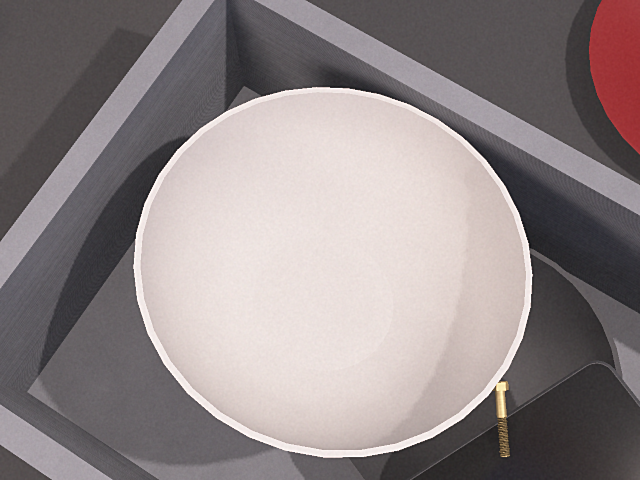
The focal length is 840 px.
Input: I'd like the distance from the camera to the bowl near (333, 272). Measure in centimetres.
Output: 46.1 cm
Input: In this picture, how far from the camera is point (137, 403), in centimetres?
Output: 49.4 cm
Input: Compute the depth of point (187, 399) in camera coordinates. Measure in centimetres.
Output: 49.5 cm
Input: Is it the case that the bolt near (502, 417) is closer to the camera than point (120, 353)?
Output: yes
